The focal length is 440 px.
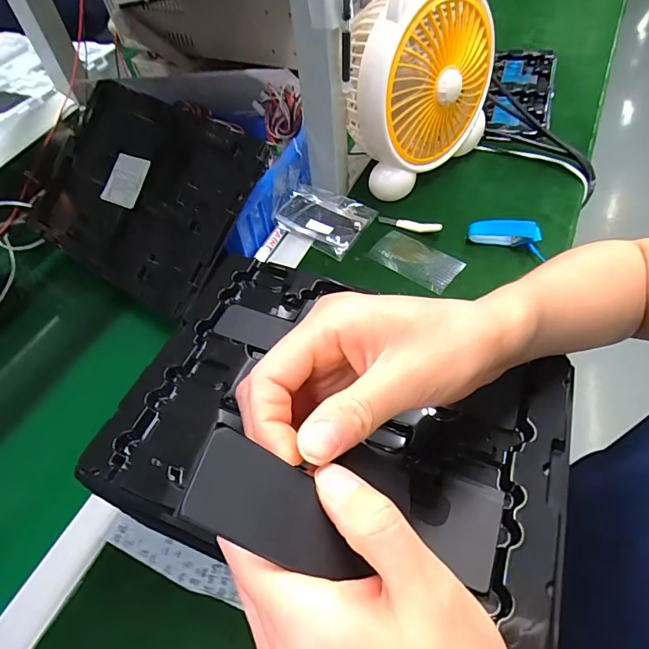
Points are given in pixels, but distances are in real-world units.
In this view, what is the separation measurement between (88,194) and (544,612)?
59.3cm

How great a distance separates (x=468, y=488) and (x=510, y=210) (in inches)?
17.39

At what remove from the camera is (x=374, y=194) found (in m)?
0.60

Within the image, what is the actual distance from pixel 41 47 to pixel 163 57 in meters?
0.17

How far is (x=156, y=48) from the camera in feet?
2.16

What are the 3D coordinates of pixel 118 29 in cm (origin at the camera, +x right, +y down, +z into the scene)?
(-31.0, -44.3, 66.3)

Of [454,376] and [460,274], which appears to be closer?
[454,376]

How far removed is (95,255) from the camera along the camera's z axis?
523 mm

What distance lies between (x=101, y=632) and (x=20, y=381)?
0.29 meters

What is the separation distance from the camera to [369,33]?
488 millimetres

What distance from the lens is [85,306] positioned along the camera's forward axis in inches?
20.77

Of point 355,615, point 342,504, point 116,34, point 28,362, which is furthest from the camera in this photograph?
point 116,34

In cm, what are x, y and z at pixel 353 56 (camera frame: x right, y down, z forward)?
(3.4, -31.2, 51.3)

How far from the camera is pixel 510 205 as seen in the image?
0.59 m

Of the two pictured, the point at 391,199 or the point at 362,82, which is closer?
the point at 362,82

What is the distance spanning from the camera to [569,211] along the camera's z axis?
57.1 cm

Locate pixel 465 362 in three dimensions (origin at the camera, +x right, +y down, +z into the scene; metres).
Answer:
(0.061, 0.016, 0.190)

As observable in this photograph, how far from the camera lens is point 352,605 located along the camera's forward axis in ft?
0.46

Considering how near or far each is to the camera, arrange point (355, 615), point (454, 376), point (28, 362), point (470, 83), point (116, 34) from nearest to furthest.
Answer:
point (355, 615) < point (454, 376) < point (28, 362) < point (470, 83) < point (116, 34)

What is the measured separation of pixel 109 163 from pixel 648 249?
561mm

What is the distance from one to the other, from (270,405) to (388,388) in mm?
48

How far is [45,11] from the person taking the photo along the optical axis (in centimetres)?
60.9

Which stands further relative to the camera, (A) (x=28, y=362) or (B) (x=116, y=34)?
(B) (x=116, y=34)
